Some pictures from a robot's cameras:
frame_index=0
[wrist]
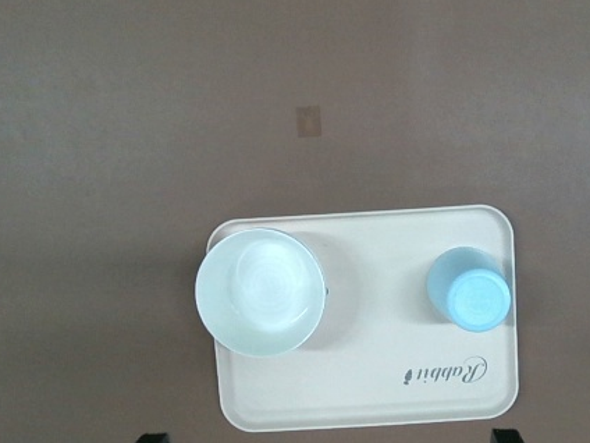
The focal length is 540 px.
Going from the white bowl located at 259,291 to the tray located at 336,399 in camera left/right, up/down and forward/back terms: 74 millimetres to the right, 114 millimetres down and 27 millimetres forward.
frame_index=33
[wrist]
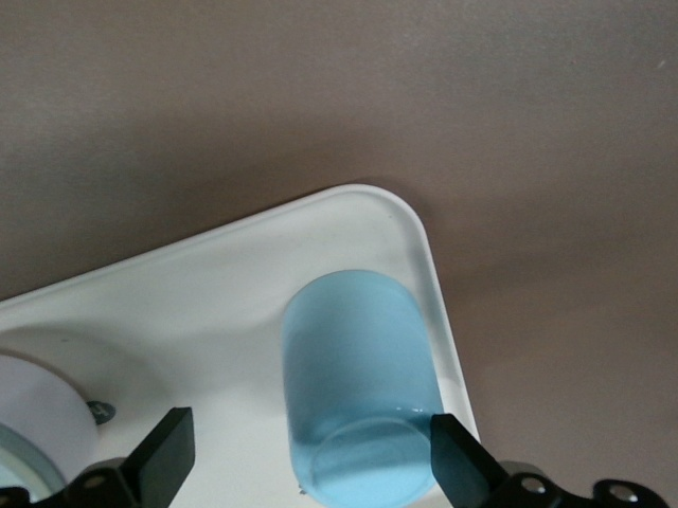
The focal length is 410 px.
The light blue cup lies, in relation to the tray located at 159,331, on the right side of it in the image.
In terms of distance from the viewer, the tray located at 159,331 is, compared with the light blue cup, farther.
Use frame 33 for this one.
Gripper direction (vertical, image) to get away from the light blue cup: down.
